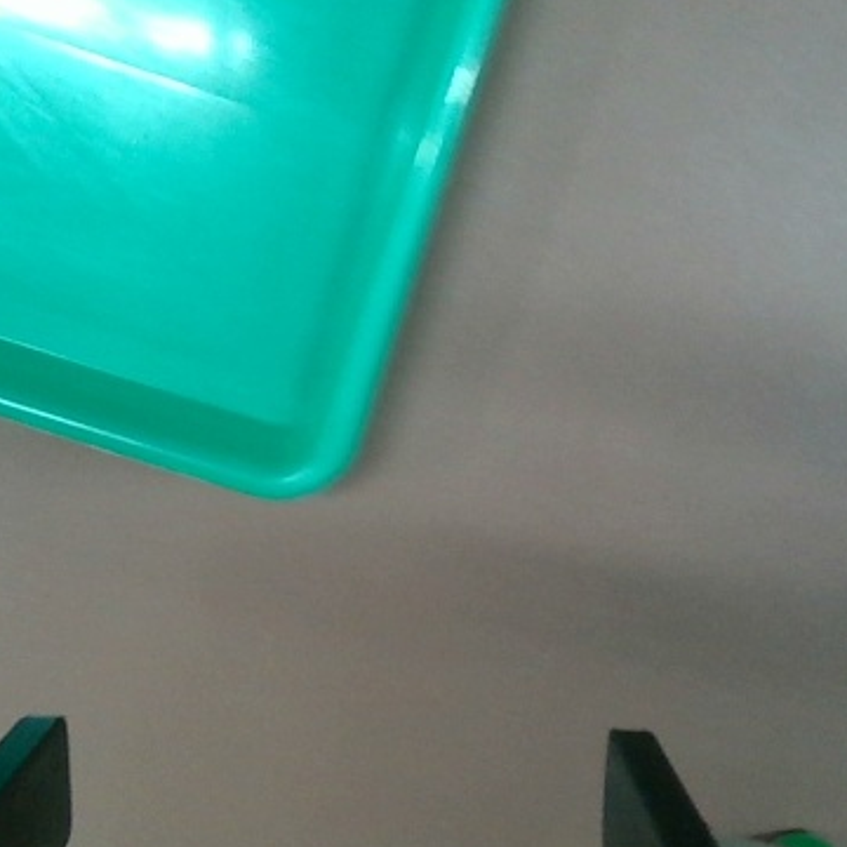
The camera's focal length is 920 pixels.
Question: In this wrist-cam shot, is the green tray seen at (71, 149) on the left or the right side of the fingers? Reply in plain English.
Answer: Left for the green tray seen at (71, 149).

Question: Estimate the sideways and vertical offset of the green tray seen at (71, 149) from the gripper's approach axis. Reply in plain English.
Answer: The gripper should go 103 mm to the left and 148 mm up.

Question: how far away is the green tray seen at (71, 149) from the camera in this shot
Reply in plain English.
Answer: It's roughly 317 mm from the lens.

